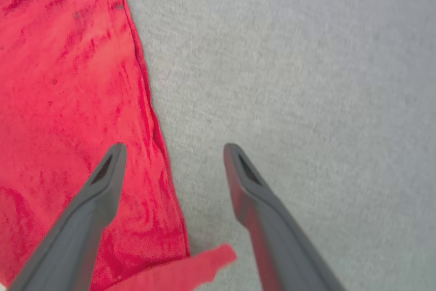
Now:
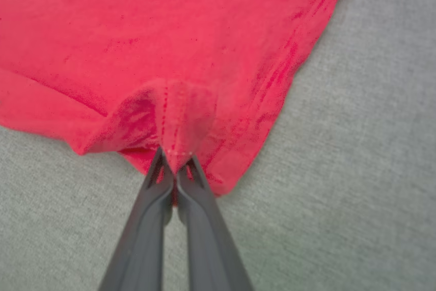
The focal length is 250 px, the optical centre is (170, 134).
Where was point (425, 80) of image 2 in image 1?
[218, 129]
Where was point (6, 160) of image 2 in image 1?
out of view
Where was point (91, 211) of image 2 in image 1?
out of view
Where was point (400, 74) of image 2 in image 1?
[201, 124]
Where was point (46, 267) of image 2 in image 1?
out of view
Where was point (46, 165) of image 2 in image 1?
out of view
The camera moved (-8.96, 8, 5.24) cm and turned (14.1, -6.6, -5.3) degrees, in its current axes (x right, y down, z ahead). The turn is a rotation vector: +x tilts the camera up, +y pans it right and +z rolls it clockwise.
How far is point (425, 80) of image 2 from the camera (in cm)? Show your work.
Same point in image 1: (218, 129)
Lens distortion: too large to triangulate
Estimated depth ≈ 13.9 cm
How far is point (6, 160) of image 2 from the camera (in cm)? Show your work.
Same point in image 1: out of view, so can't triangulate
Estimated depth ≈ 16.2 cm
